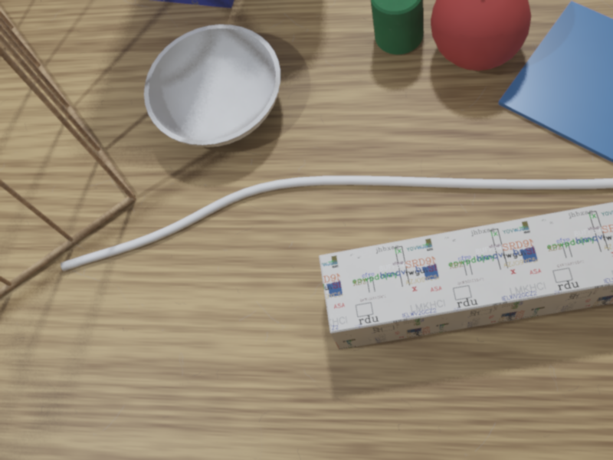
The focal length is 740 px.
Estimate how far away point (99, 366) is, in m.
0.449
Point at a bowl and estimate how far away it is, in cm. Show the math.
Location: (212, 85)
Endpoints: (145, 85), (279, 85)
Size in pixels = 279 - 145 = 134 px
True size ≈ 9.1 cm
Distance = focal length * true size / size in pixels = 740 * 9.1 / 134 = 50.3 cm
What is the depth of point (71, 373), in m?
0.450
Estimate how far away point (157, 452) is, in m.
0.423
